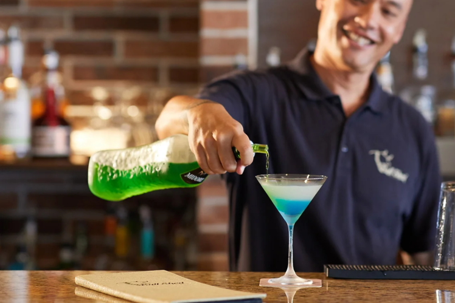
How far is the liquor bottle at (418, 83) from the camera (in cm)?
249.2
